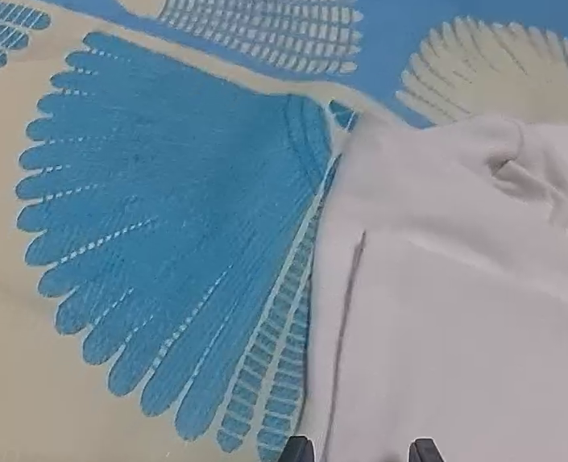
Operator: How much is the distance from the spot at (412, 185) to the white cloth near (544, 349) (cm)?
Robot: approximately 9.1 cm
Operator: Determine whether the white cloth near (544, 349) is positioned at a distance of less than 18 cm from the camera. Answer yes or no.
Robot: no
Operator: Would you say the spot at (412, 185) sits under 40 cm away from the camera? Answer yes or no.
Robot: yes
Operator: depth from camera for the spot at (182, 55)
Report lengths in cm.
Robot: approximately 28.1 cm
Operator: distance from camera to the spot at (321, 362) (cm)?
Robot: approximately 20.8 cm
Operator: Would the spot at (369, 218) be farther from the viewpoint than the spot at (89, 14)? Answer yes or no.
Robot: no
